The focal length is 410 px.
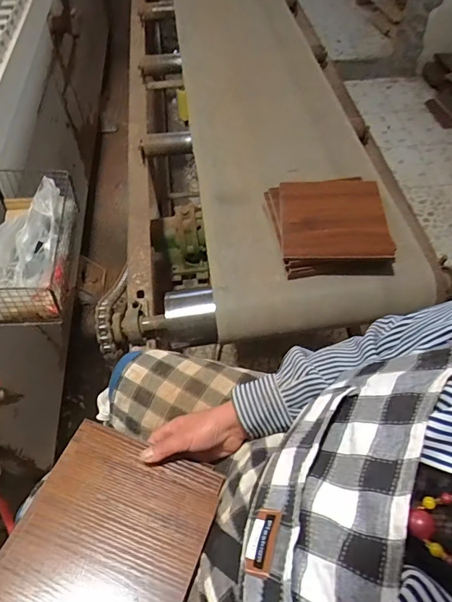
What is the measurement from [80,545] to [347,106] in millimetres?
1218

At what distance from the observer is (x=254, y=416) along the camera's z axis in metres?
0.502

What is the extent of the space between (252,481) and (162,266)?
38.62 inches

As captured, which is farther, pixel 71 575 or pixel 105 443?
pixel 105 443

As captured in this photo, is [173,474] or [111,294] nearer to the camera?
[173,474]

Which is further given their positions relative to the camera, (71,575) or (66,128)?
(66,128)

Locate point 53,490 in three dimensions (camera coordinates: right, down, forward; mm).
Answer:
(-200, 219, 474)

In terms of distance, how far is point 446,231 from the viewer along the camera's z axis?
1929mm

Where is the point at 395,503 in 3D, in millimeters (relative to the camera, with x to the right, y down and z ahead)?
(96, 114, 231)

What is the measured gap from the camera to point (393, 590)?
204 millimetres

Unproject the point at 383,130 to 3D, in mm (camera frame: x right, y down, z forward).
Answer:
(985, -1064, 2549)

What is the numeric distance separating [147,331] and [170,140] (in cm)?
57.5

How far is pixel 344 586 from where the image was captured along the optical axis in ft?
0.726

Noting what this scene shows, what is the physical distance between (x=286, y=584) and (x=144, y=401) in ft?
1.145

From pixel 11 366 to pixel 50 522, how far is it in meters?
0.802

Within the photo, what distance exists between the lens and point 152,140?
1.098 metres

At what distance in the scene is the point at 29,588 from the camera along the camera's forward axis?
1.329 ft

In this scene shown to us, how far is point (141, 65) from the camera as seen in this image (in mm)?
1372

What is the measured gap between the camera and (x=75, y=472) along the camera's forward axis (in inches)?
19.20

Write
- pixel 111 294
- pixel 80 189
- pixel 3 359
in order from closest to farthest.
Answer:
pixel 111 294 < pixel 3 359 < pixel 80 189

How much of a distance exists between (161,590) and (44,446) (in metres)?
0.896

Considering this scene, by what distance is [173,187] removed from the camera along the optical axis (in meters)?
2.222

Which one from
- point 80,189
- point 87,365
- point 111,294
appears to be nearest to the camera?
point 111,294
